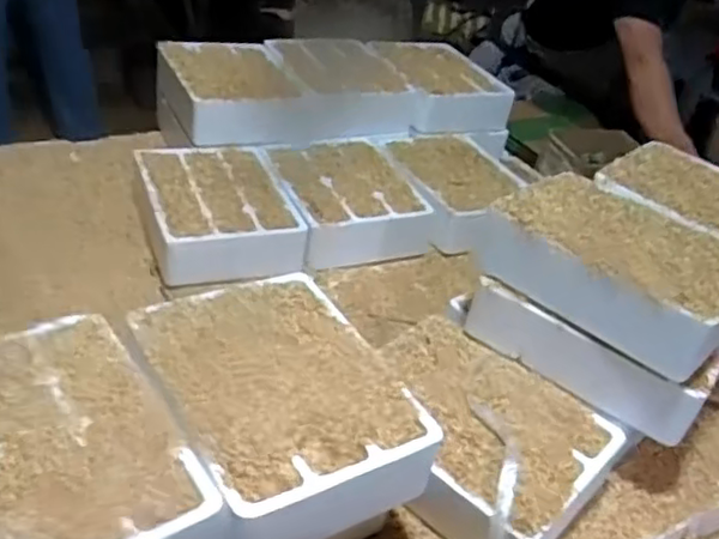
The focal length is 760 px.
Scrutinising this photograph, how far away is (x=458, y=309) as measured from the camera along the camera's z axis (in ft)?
2.79

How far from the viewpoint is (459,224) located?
104.9 cm

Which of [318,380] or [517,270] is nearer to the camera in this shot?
[318,380]

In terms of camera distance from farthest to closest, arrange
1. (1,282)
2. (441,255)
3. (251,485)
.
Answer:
(441,255) > (1,282) > (251,485)

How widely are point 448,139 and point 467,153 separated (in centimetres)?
4.6

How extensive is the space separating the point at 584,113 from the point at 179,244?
1.04 meters

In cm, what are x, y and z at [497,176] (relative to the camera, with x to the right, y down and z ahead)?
(21.6, -14.5, 118.3)

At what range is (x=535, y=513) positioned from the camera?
639 mm

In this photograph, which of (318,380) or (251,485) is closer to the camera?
(251,485)

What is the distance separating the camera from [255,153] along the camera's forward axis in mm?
1114

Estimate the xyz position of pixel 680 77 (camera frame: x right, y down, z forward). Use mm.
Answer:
(1127, -676, 2665)

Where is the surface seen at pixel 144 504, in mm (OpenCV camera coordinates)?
(-147, 161, 519)

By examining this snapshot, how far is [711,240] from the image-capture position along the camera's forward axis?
0.77 meters

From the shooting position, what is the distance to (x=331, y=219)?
980 mm

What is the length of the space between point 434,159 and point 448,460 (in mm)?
578

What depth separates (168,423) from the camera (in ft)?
1.88

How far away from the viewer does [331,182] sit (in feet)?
3.44

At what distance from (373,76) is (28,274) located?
23.90 inches

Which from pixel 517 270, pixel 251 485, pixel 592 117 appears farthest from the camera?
pixel 592 117

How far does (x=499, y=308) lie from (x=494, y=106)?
0.58 metres

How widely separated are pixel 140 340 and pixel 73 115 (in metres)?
2.34

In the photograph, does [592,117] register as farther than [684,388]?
Yes

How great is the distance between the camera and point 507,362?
785 millimetres
